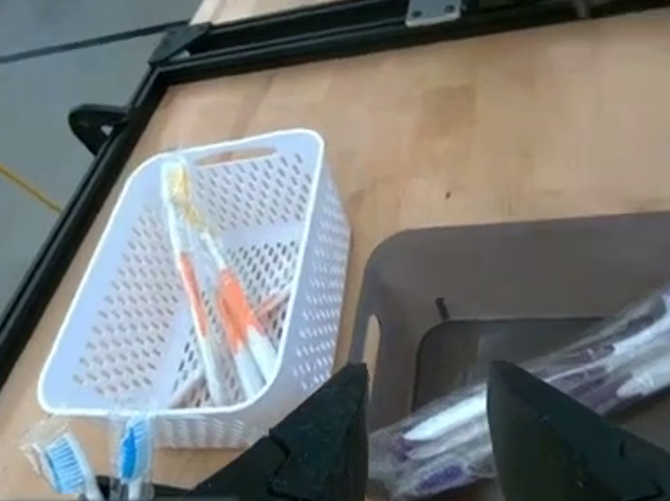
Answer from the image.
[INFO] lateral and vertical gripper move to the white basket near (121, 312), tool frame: Left 178 millimeters / down 93 millimeters.
